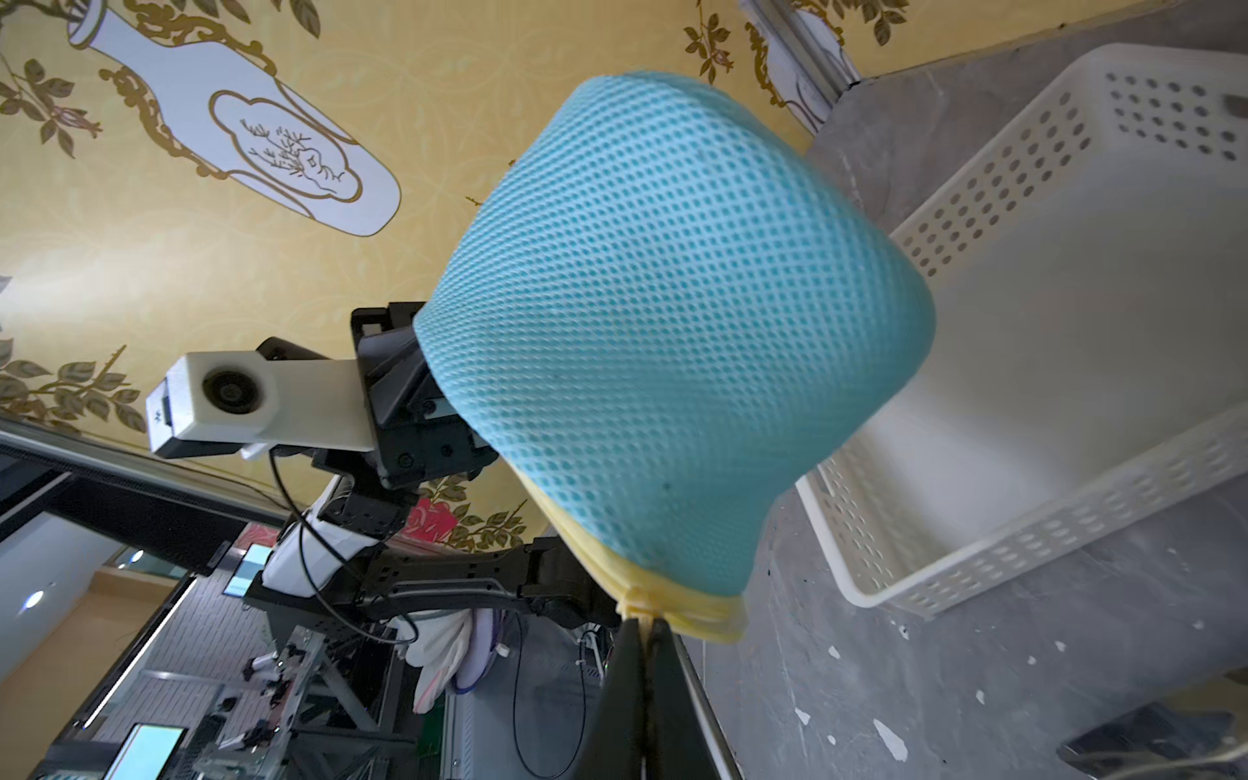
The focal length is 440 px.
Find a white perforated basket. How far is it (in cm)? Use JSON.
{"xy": [1068, 415], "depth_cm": 31.2}
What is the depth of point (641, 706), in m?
0.071
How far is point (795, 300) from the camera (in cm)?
9.9
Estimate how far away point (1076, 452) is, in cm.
30.0
